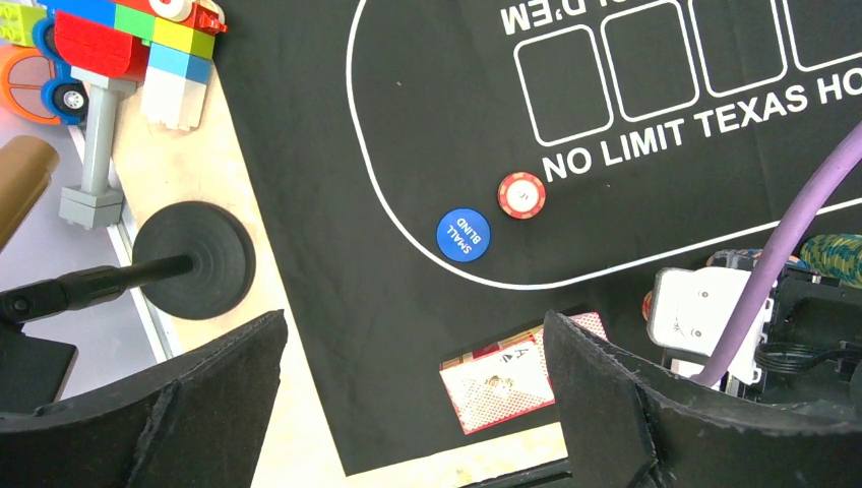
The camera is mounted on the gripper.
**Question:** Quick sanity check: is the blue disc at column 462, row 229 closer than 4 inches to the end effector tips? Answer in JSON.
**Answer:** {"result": false}

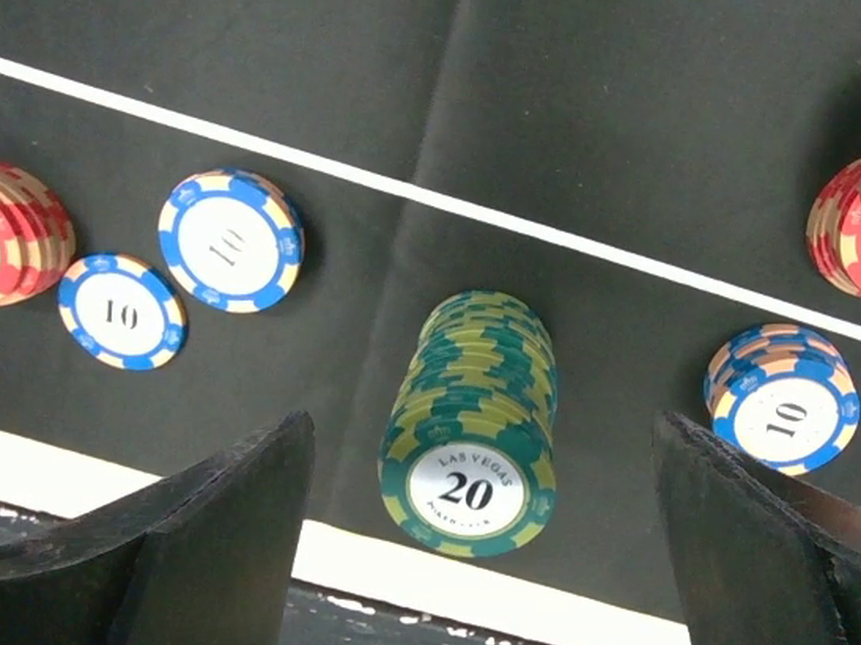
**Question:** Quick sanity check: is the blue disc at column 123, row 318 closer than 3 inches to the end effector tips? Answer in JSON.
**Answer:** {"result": false}

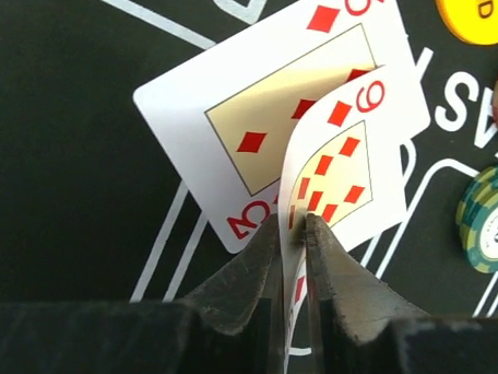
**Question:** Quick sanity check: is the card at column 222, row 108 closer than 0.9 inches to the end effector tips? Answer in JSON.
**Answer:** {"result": false}

